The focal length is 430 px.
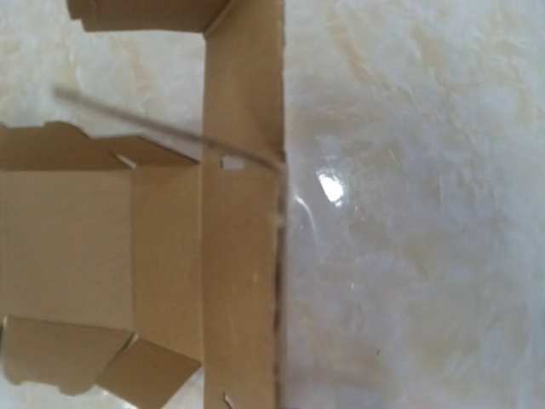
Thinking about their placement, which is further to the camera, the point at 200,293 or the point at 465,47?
the point at 465,47

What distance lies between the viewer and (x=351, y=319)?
9.95 inches

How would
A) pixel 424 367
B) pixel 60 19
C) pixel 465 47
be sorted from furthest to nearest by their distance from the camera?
pixel 60 19 > pixel 465 47 > pixel 424 367

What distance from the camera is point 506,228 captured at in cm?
25.4

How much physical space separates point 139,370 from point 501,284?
8.84 inches

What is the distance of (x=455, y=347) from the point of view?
0.803 feet

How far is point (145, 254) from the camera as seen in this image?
0.847 feet

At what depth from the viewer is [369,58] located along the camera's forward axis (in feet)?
0.919

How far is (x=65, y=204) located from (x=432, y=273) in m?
0.233

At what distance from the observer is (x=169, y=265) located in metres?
0.254

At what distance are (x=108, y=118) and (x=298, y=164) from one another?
0.441 feet

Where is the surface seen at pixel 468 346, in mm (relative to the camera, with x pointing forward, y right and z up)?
(244, 122, -86)

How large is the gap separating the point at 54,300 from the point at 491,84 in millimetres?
324

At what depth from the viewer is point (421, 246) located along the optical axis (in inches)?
10.10

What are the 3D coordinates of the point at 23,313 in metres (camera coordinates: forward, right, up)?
(0.261, -0.162, -0.072)

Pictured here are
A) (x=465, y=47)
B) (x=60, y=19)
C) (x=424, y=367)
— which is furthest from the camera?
(x=60, y=19)

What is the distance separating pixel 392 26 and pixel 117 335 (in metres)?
0.274

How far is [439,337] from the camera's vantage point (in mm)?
246

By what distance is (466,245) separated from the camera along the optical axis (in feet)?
0.834

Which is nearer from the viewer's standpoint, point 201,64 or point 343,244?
point 343,244

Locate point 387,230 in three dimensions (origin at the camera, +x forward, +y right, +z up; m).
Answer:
(0.260, 0.072, -0.016)

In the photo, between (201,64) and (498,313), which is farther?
(201,64)

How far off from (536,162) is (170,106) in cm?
24.7
